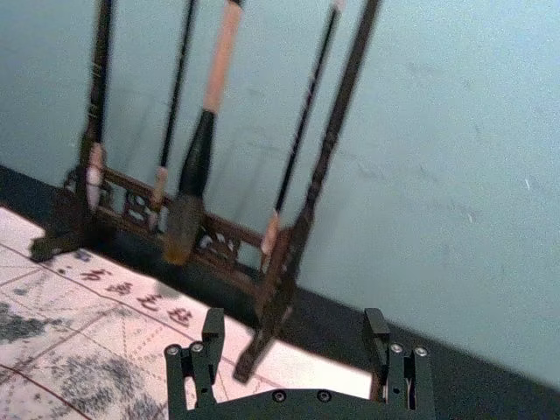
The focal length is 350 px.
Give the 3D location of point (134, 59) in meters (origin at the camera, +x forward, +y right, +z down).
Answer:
(0.461, -0.193, -0.203)

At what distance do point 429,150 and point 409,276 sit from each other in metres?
0.147

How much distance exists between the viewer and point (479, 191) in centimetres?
36.8

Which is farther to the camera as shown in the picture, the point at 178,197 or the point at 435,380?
the point at 435,380

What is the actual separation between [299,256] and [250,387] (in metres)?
0.114

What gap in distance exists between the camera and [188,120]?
449mm

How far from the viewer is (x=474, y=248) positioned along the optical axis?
381mm

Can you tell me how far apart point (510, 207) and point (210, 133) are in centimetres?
31.8

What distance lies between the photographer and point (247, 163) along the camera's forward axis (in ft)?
1.446

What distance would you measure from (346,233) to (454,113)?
0.578 feet

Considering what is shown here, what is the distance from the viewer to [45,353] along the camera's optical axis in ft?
0.853

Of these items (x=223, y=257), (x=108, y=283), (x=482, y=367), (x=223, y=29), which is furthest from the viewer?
(x=482, y=367)

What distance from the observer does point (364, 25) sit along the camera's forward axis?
9.64 inches

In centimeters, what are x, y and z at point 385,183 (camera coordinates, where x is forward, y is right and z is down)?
(39.5, 12.3, -3.1)

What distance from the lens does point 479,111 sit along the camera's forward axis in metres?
0.353

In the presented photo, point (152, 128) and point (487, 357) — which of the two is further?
point (152, 128)

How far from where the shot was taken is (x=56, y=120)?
0.519 metres

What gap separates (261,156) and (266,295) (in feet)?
0.634

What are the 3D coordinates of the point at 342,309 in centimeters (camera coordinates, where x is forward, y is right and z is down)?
(42.4, 8.0, 12.2)

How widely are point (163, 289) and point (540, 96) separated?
0.430 meters

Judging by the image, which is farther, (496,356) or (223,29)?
(496,356)

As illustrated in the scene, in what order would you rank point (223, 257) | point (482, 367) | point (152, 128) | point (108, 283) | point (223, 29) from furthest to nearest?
point (152, 128) > point (482, 367) > point (108, 283) > point (223, 257) > point (223, 29)

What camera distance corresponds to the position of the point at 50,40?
1.599ft
